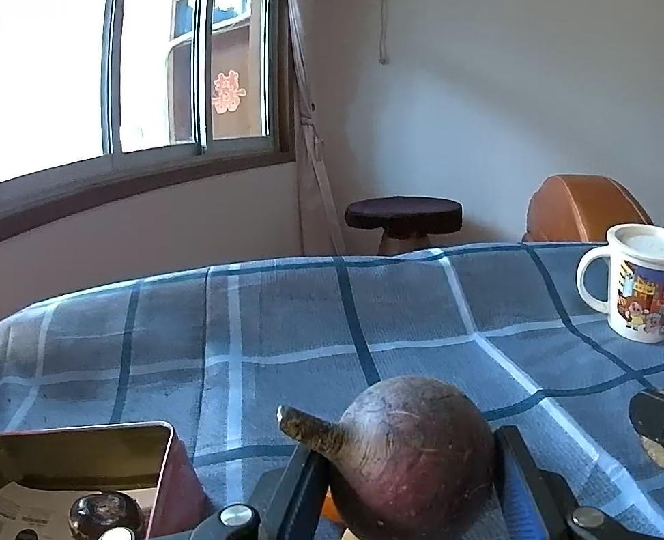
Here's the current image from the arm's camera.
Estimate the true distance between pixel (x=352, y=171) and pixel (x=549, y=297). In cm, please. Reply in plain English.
The 3D distance between pixel (x=352, y=171) and pixel (x=549, y=297) comes to 238 centimeters.
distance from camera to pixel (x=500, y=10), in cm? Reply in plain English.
In this image, the depth of pixel (x=500, y=10) is roughly 201 centimeters.
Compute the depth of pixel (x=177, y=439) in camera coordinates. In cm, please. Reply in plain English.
Pixel (x=177, y=439) appears at a camera distance of 19 centimeters.
